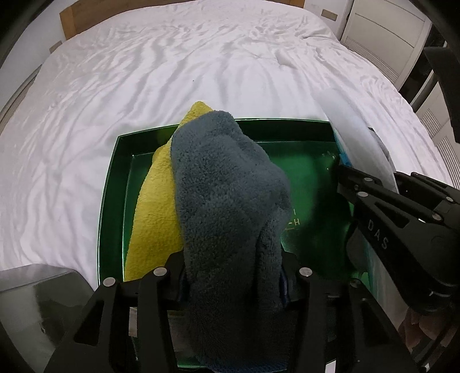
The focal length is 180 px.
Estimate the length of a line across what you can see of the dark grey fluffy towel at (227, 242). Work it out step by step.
True size ≈ 4.7 cm
Endpoints: (183, 247), (280, 238)
Size in the image = √((280 − 183)² + (247 − 238)²) = 97 px
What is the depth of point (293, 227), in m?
0.132
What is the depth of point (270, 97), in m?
0.203
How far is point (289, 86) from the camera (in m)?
0.217
